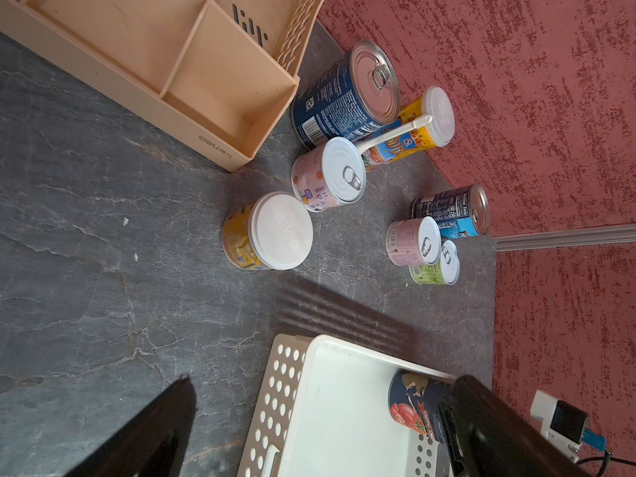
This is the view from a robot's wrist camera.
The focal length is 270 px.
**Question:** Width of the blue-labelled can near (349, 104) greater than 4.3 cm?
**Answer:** yes

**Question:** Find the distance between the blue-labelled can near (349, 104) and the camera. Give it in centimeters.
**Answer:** That's 28.9 cm.

